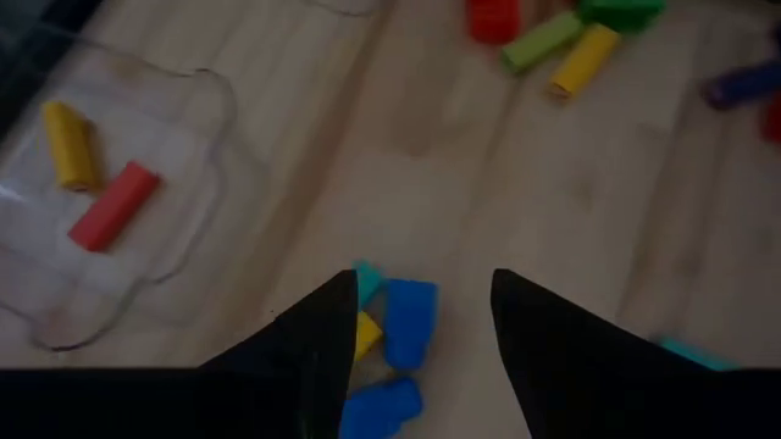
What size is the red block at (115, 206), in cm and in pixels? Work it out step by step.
Actual size ≈ 7.3 cm
Opposite edges: (82, 246), (147, 170)
Apparent size = sqrt((147 - 82)^2 + (246 - 170)^2) = 100 px
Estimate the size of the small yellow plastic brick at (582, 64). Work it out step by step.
Actual size ≈ 7.2 cm
Opposite edges: (558, 98), (608, 28)
Apparent size = sqrt((608 - 558)^2 + (98 - 28)^2) = 86 px
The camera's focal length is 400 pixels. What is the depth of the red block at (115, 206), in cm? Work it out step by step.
Depth = focal length * actual size / apparent size = 400 * 7.3 / 100 = 29.2 cm
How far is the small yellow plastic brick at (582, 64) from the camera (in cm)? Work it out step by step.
Depth = focal length * actual size / apparent size = 400 * 7.2 / 86 = 33.5 cm
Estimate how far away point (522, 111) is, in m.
0.34
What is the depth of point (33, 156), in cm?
33.3
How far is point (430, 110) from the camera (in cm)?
33.8
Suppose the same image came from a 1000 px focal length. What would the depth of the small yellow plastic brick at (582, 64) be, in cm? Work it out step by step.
Depth = focal length * actual size / apparent size = 1000 * 7.2 / 86 = 83.7 cm
